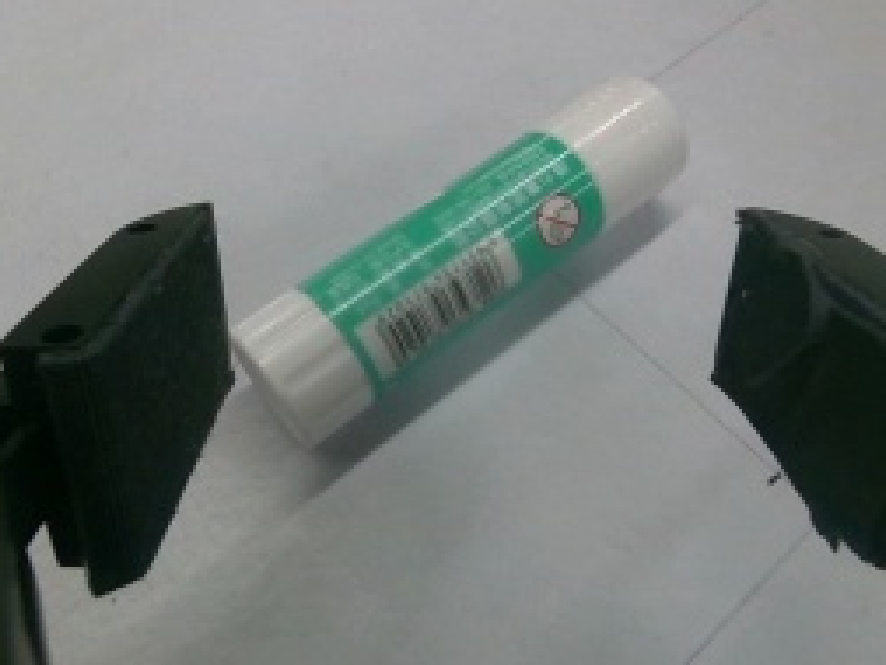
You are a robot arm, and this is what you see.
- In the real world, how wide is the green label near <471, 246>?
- It measures about 2.2 cm.
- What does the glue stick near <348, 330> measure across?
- Best guess: 2.2 cm.
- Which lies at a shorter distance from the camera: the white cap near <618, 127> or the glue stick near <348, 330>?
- The glue stick.
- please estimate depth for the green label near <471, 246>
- Close to 13.5 cm.
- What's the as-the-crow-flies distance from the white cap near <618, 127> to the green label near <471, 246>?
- The distance is about 4.1 cm.
